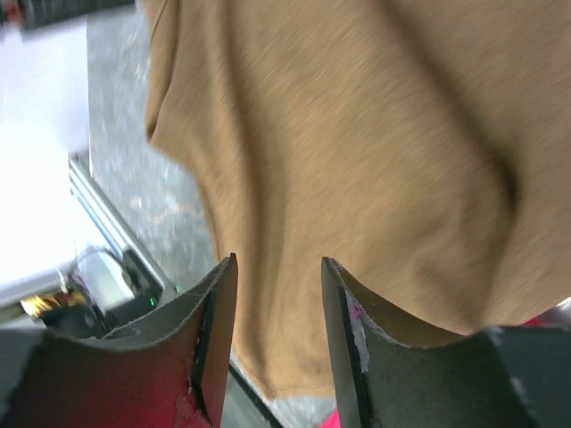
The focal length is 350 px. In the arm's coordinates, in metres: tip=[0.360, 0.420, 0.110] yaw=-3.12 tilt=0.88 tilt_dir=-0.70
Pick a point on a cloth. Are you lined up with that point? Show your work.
Cloth: at (385, 137)
Where the gripper would land if it went straight down: (382, 212)
Error right in the picture ≈ 0.000 m
Error up in the picture ≈ 0.045 m
Picture right, in the arm's axes = (cos(yaw), sin(yaw)) = (cos(-3.12), sin(-3.12)) = (-1.000, -0.022)
Picture up, in the arm's axes = (-sin(yaw), cos(yaw)) = (0.022, -1.000)
Move = error right × picture right + error up × picture up = 0.000 × (-1.000, -0.022) + 0.045 × (0.022, -1.000) = (0.001, -0.045) m
Target = tip + move = (0.360, 0.420) + (0.001, -0.045) = (0.361, 0.375) m
Distance to move = √(0.001² + (-0.045)²) = 0.045 m
Lined up (within 0.02 m)? 0.045 ≥ 0.02, so no
